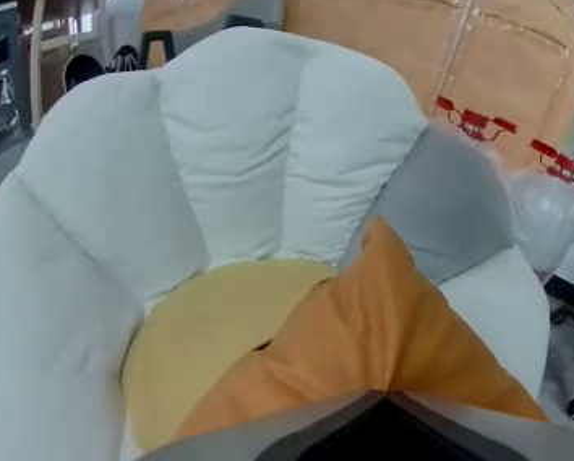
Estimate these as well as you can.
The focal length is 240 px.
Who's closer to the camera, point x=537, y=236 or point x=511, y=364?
point x=511, y=364
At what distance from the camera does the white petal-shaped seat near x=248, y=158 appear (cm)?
39.4
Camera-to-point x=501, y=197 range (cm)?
30.5
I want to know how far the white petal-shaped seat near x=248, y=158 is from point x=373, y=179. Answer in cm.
19.8
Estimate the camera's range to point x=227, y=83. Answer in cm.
37.4
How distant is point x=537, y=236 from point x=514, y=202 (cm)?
10.0
